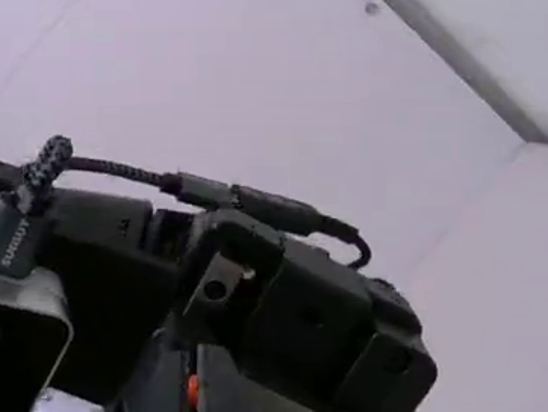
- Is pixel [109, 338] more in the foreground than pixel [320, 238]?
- Yep.
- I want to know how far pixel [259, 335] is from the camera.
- Approx. 15.7cm.
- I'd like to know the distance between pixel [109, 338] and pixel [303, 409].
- Approx. 6.0cm.
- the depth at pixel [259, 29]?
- Approx. 79.8cm.
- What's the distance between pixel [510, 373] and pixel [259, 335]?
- Approx. 56.0cm.
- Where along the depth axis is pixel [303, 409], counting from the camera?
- Approx. 15.1cm.
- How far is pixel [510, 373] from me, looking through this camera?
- Approx. 64.5cm.
